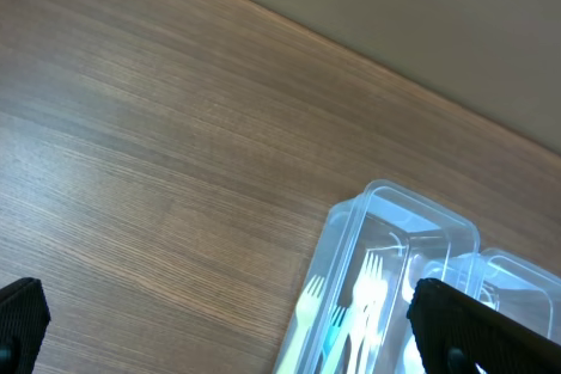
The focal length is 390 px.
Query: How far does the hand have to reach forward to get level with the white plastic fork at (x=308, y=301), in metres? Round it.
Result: 0.25 metres forward.
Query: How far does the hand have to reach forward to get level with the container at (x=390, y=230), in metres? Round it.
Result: 0.32 metres forward.
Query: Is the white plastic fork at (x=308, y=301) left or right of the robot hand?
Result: The white plastic fork at (x=308, y=301)? right.
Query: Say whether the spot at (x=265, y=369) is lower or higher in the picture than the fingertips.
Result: In the picture, the spot at (x=265, y=369) appears lower than the fingertips.
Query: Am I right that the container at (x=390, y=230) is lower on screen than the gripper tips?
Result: No.
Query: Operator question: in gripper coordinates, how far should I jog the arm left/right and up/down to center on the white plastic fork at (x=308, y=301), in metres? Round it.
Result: Move 0.08 metres right and 0.26 metres down.
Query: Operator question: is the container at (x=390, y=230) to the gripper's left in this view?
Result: No
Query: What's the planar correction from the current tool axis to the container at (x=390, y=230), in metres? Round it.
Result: It's 0.19 metres right and 0.21 metres down in the gripper's frame.
